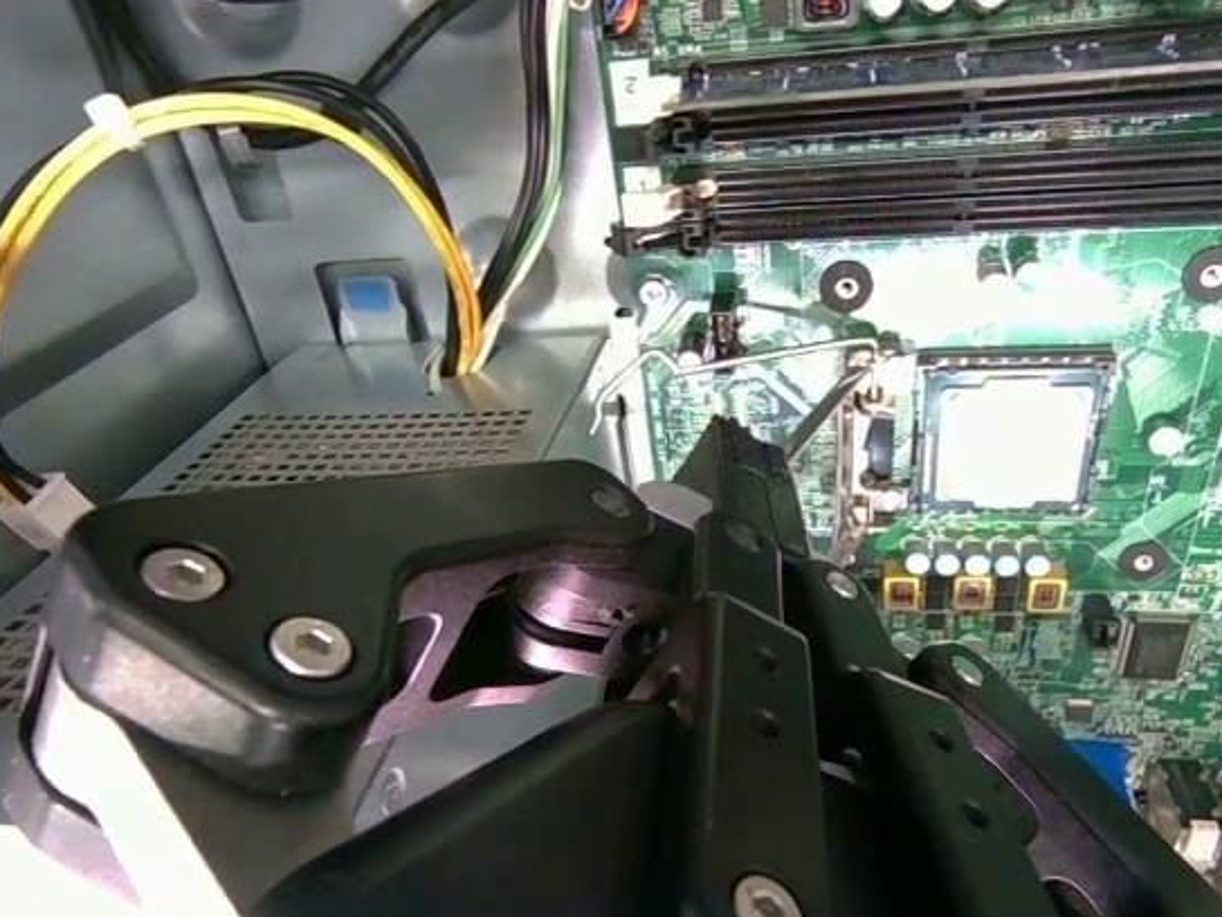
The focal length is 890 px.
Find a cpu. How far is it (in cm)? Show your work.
Position in the image: (1014, 439)
Edge pixels: (922, 436), (1095, 436)
Size in pixels = 1095 - 922 = 173 px
Physical size: about 3.9 cm
Depth = focal length * physical size / size in pixels = 890 * 3.9 / 173 = 20.1 cm
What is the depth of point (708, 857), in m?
0.065
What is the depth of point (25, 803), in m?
0.082
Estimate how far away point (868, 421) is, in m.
0.214
